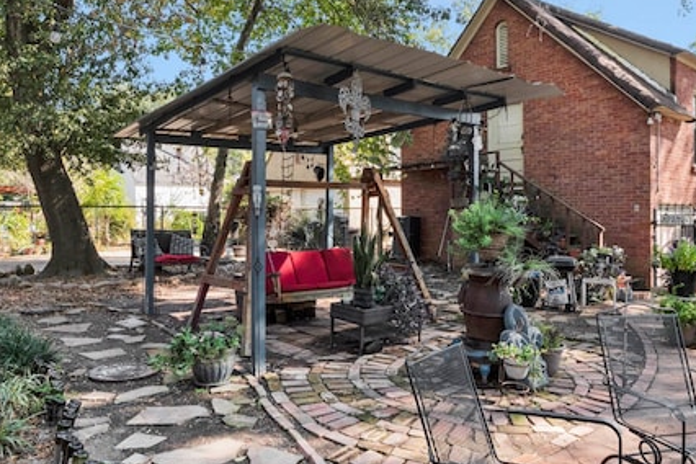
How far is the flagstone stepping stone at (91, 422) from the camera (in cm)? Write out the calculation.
Edges: (74, 423), (109, 421)
Real size ~ 26.5 cm
Size in pixels = sqrt((109 - 74)**2 + (423 - 421)**2) = 35 px
Focal length ~ 530 px
Distance from the camera = focal length * real size / size in pixels = 530 * 26.5 / 35 = 401.3 cm
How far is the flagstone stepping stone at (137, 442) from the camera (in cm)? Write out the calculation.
Edges: (119, 443), (165, 439)
Real size ~ 31.3 cm
Size in pixels = sqrt((165 - 119)**2 + (443 - 439)**2) = 46 px
Distance from the camera = focal length * real size / size in pixels = 530 * 31.3 / 46 = 360.6 cm
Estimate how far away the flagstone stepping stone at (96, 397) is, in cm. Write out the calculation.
Edges: (72, 398), (116, 396)
Real size ~ 36.6 cm
Size in pixels = sqrt((116 - 72)**2 + (398 - 396)**2) = 44 px
Distance from the camera = focal length * real size / size in pixels = 530 * 36.6 / 44 = 440.9 cm
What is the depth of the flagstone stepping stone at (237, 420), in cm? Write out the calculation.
Edges: (221, 418), (255, 424)
Real size ~ 25.7 cm
Size in pixels = sqrt((255 - 221)**2 + (424 - 418)**2) = 35 px
Distance from the camera = focal length * real size / size in pixels = 530 * 25.7 / 35 = 389.2 cm
